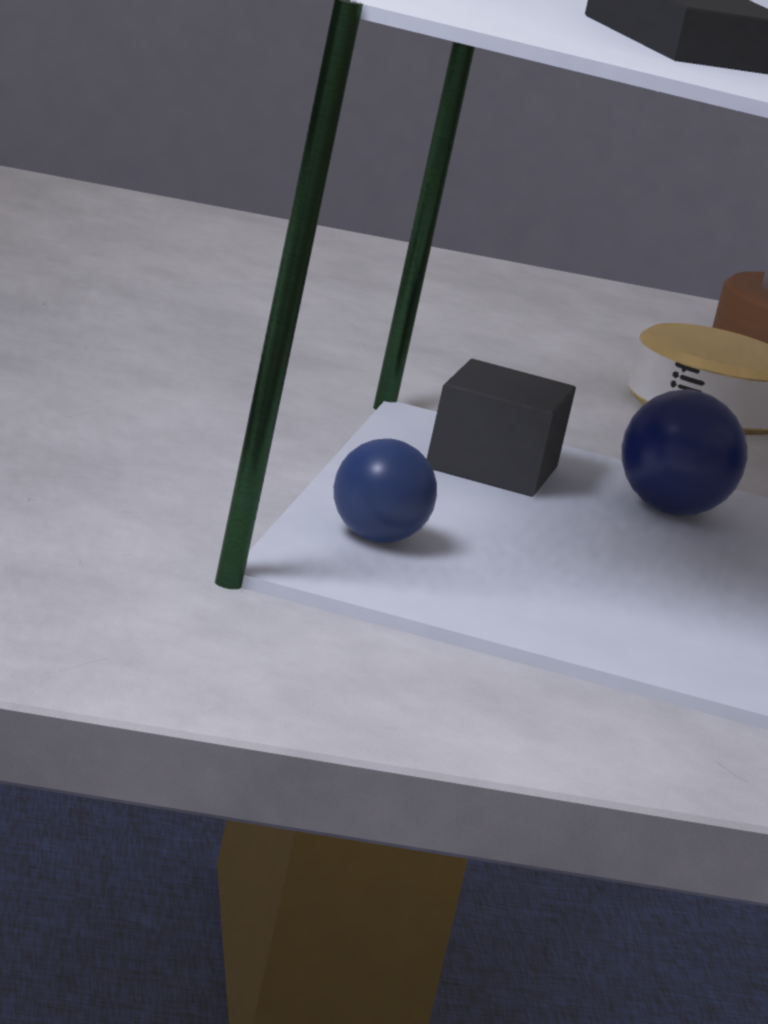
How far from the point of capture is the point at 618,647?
1.261 metres

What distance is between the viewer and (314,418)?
1.500 meters

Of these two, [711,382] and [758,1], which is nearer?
[758,1]

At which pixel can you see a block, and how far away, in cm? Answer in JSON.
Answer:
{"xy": [500, 427], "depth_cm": 142.7}

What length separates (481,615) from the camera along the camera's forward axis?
1263 mm

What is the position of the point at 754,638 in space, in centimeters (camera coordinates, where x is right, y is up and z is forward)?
(15.1, -5.2, 130.7)

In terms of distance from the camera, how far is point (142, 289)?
1662 mm

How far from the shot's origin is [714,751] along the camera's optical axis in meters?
1.188

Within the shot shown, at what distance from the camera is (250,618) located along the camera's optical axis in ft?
4.001

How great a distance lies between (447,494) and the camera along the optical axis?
140.9cm

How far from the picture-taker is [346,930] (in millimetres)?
2766

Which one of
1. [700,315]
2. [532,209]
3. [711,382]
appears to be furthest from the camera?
[532,209]

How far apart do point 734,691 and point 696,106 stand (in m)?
3.793

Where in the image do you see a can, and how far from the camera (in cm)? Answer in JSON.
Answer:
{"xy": [704, 369], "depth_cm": 162.1}

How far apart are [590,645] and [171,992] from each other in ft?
5.942

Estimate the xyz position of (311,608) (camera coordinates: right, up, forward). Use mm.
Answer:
(-28, -37, 1245)

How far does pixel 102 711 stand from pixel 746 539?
1.417 ft

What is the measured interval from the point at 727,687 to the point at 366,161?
4.069 m

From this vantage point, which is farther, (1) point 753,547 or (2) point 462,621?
(1) point 753,547
